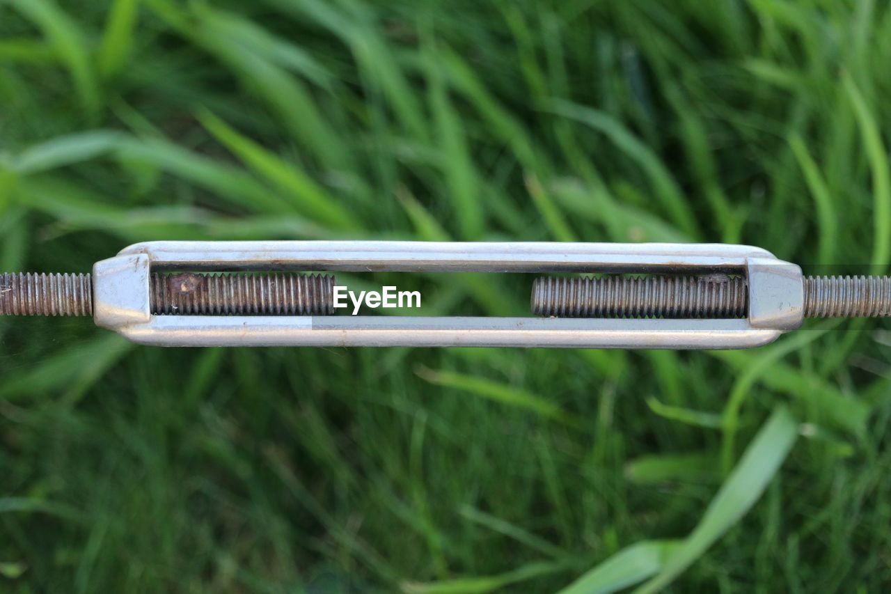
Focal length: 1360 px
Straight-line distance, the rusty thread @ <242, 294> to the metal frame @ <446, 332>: 35 mm.
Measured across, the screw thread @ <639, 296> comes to 7 mm.
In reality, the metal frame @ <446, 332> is 16 mm wide.
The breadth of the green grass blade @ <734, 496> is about 8 mm.
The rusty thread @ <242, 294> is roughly 7 mm across.
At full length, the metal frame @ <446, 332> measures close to 118 mm.
